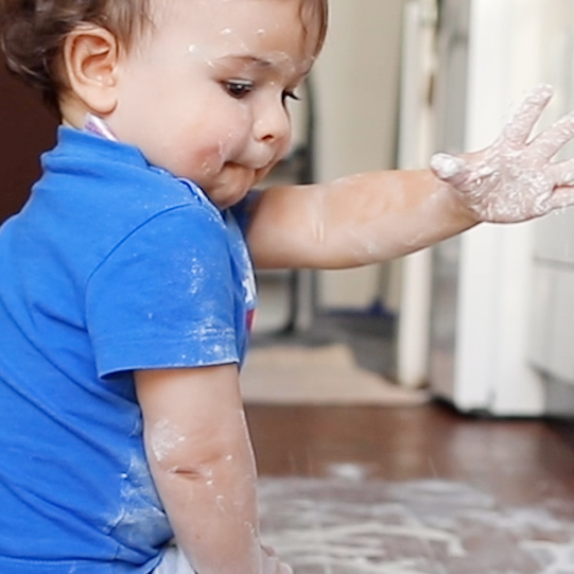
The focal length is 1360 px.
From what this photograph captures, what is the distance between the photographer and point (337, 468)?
1898mm

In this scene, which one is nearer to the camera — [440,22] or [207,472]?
[207,472]

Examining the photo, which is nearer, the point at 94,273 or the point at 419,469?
the point at 94,273

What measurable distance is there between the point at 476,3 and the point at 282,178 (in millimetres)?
1440

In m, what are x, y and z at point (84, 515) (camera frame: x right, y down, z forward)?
(-0.14, 0.15, 0.90)

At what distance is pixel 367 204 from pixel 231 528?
0.29 metres

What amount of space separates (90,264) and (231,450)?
15 centimetres

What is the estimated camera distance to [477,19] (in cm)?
235

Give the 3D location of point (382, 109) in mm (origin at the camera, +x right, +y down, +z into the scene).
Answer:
(239, -439, 3416)

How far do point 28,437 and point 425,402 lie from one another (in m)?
1.77

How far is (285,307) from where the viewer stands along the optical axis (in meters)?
3.88

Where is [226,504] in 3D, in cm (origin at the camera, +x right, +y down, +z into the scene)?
(-4, 15, 90)

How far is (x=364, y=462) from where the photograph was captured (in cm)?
197

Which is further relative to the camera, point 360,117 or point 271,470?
point 360,117

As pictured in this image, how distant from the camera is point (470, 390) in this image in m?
2.41

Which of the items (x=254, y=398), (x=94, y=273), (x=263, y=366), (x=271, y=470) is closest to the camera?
(x=94, y=273)

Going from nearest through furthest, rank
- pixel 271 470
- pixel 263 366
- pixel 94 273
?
pixel 94 273 → pixel 271 470 → pixel 263 366

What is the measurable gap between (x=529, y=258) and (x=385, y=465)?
1.92 ft

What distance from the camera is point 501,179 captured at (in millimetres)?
965

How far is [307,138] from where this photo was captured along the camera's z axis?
11.7ft

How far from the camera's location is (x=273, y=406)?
247 cm

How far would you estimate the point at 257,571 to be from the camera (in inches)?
37.4

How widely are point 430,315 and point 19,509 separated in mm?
1899
